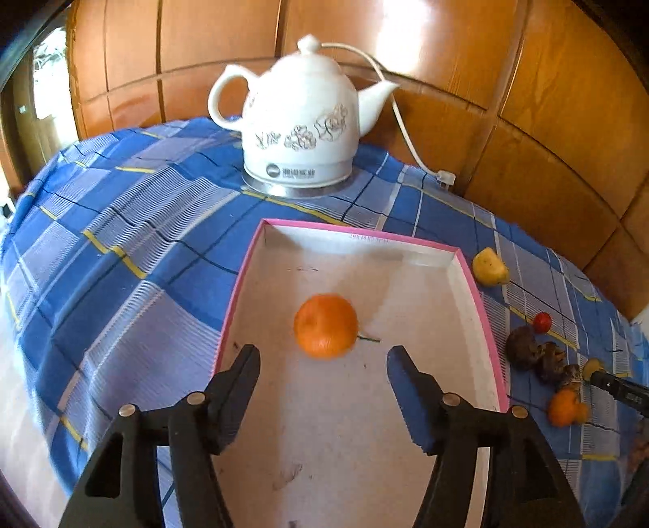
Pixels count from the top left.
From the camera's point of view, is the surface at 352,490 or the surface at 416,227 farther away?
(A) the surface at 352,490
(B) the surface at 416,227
(B)
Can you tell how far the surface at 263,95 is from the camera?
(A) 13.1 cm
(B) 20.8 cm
(B)
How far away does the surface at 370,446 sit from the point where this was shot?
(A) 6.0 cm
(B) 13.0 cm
(B)
